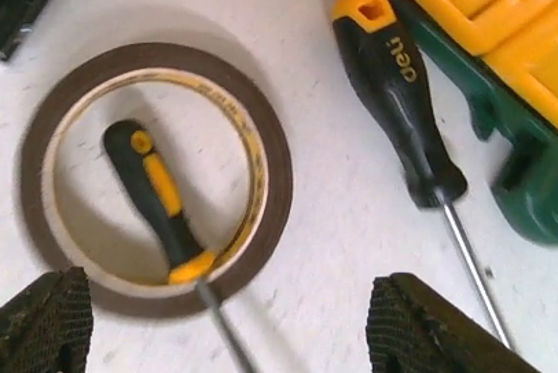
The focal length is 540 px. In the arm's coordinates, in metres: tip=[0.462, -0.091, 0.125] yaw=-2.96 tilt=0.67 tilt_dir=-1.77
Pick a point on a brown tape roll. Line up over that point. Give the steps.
Brown tape roll: pixel (272, 192)
Going straight down, the gripper lands at: (158, 256)
Error right in the picture ≈ 0.042 m
Error up in the picture ≈ 0.023 m
Picture right, in the arm's axes = (cos(yaw), sin(yaw)) = (cos(-2.96), sin(-2.96)) = (-0.984, -0.181)
Picture up, in the arm's axes = (-sin(yaw), cos(yaw)) = (0.181, -0.984)
Move = error right × picture right + error up × picture up = 0.042 × (-0.984, -0.181) + 0.023 × (0.181, -0.984) = (-0.037, -0.030) m
Goal = tip + move = (0.462, -0.091) + (-0.037, -0.030) = (0.425, -0.121) m
Distance to move = √((-0.037)² + (-0.030)²) = 0.048 m
Lined up to begin with (within 0.02 m)? 0.048 ≥ 0.02, so no
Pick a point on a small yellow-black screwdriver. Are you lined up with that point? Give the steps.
Small yellow-black screwdriver: pixel (153, 198)
Going straight down, the gripper lands at: (158, 256)
Error right in the picture ≈ -0.003 m
Error up in the picture ≈ 0.020 m
Picture right, in the arm's axes = (cos(yaw), sin(yaw)) = (cos(-2.96), sin(-2.96)) = (-0.984, -0.181)
Picture up, in the arm's axes = (-sin(yaw), cos(yaw)) = (0.181, -0.984)
Move = error right × picture right + error up × picture up = -0.003 × (-0.984, -0.181) + 0.020 × (0.181, -0.984) = (0.007, -0.019) m
Goal = tip + move = (0.462, -0.091) + (0.007, -0.019) = (0.469, -0.110) m
Distance to move = √(0.007² + (-0.019)²) = 0.02025 m
Lined up (within 0.02 m)? 0.02025 ≥ 0.02, so no
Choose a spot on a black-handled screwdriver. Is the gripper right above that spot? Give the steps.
Black-handled screwdriver: pixel (400, 102)
Going straight down, the gripper lands at: (158, 256)
Error right in the picture ≈ 0.093 m
Error up in the picture ≈ 0.058 m
Picture right, in the arm's axes = (cos(yaw), sin(yaw)) = (cos(-2.96), sin(-2.96)) = (-0.984, -0.181)
Picture up, in the arm's axes = (-sin(yaw), cos(yaw)) = (0.181, -0.984)
Move = error right × picture right + error up × picture up = 0.093 × (-0.984, -0.181) + 0.058 × (0.181, -0.984) = (-0.081, -0.074) m
Goal = tip + move = (0.462, -0.091) + (-0.081, -0.074) = (0.381, -0.165) m
Distance to move = √((-0.081)² + (-0.074)²) = 0.110 m
Lined up (within 0.02 m)? 0.110 ≥ 0.02, so no
